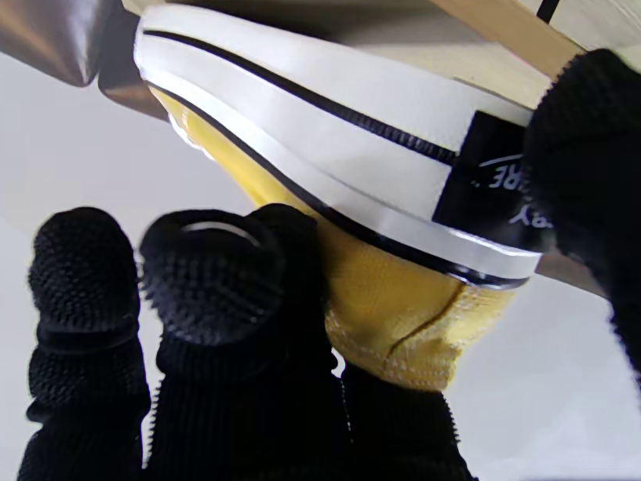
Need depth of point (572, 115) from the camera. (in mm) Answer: 68
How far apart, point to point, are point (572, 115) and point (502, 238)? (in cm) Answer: 3.8
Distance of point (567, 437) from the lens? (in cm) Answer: 51.5
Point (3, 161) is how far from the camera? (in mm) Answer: 281
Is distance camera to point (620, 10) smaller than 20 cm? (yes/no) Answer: No
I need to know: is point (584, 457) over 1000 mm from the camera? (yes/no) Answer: No
